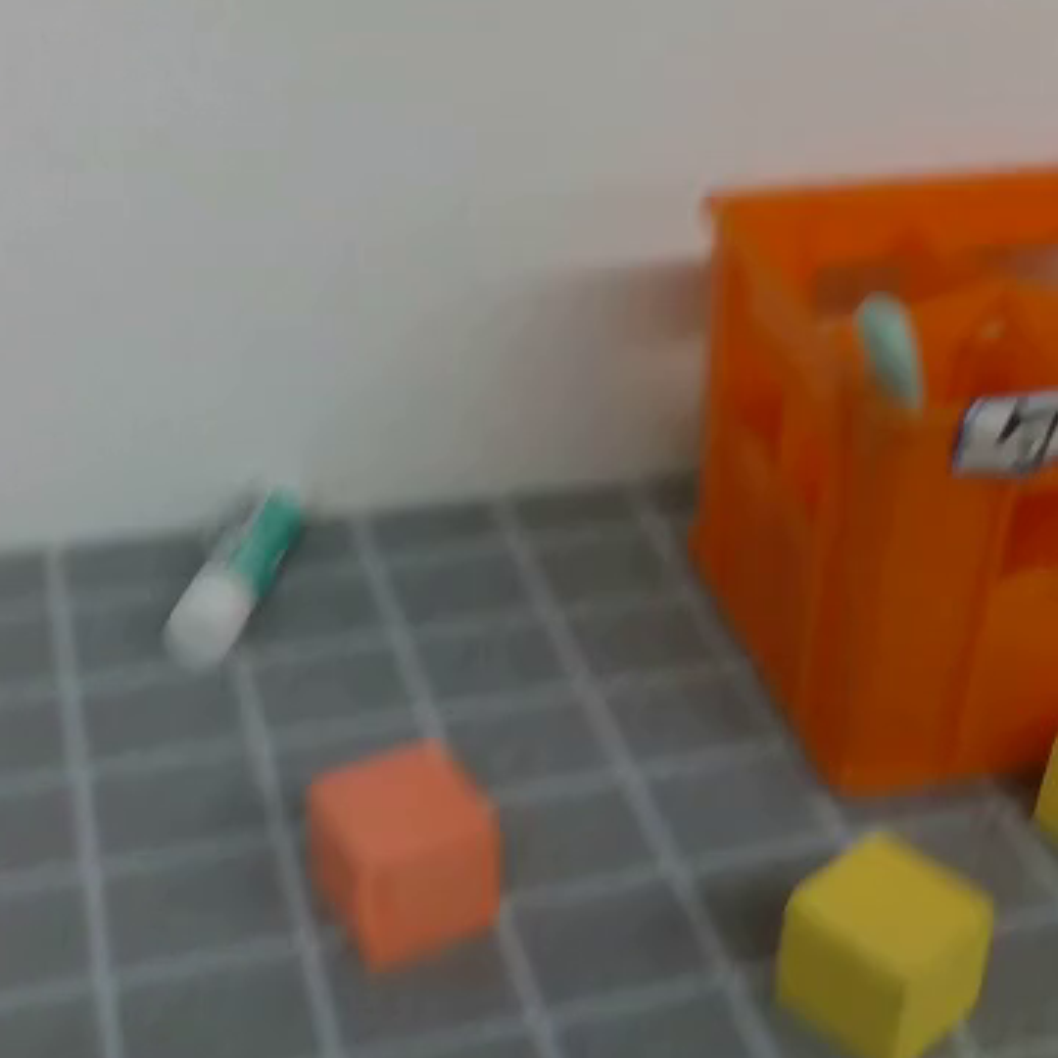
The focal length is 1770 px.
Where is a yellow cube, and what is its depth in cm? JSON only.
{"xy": [886, 930], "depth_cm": 40.9}
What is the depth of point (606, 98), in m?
0.546
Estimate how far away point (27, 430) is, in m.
0.554
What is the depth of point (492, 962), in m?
0.439
